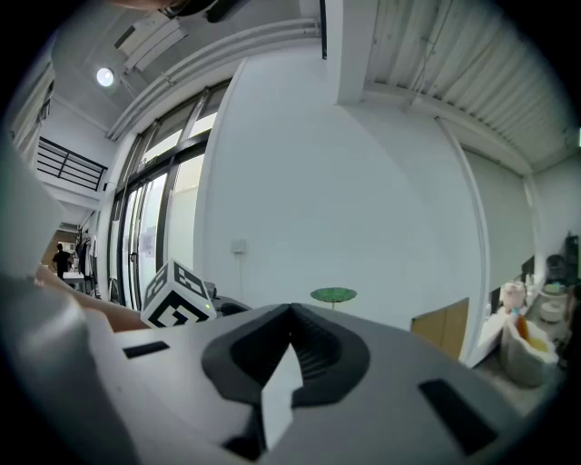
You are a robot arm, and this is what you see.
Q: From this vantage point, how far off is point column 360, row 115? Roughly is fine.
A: From where the picture was taken, point column 360, row 115 is about 85 cm away.
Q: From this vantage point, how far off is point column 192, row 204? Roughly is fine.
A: From where the picture was taken, point column 192, row 204 is about 131 cm away.
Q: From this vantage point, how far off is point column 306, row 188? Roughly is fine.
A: From where the picture was taken, point column 306, row 188 is about 82 cm away.
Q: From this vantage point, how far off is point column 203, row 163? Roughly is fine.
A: From where the picture was taken, point column 203, row 163 is about 95 cm away.
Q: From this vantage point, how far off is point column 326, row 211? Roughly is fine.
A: From where the picture was taken, point column 326, row 211 is about 79 cm away.
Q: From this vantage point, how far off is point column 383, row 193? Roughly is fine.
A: From where the picture was taken, point column 383, row 193 is about 75 cm away.
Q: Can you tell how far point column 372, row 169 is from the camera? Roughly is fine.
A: The camera's distance to point column 372, row 169 comes out to 78 cm.
